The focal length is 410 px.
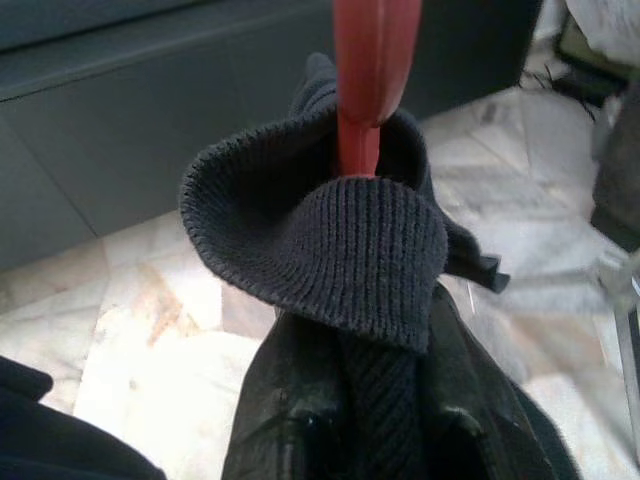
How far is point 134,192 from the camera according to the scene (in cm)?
85.5

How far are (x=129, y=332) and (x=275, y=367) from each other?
3.410ft

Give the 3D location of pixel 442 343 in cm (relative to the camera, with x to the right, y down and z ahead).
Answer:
(1.9, 1.7, 6.4)

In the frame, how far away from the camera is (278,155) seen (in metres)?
0.07

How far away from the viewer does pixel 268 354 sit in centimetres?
6.5

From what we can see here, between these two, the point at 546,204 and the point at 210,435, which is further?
the point at 546,204

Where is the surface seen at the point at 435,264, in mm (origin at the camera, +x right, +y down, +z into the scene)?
(18, 4, 66)

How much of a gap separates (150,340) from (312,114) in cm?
100.3

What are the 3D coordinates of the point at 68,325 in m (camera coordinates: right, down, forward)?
(-0.632, 0.214, 1.000)

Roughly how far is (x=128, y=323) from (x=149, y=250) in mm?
234

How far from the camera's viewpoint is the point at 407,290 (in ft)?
0.20

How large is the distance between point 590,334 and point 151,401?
95.3 cm

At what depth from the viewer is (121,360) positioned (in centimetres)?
92.5

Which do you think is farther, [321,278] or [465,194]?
[465,194]

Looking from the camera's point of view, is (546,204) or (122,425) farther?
(546,204)

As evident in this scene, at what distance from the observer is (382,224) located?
0.06 meters

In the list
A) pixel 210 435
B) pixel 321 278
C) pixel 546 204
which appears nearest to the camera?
pixel 321 278

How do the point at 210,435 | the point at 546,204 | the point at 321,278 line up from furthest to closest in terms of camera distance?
1. the point at 546,204
2. the point at 210,435
3. the point at 321,278

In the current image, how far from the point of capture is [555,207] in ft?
3.63

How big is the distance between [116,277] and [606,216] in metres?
1.27

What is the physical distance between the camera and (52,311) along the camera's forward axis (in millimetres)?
1035

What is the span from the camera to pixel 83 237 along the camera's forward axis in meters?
0.88

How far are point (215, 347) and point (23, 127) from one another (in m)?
0.56
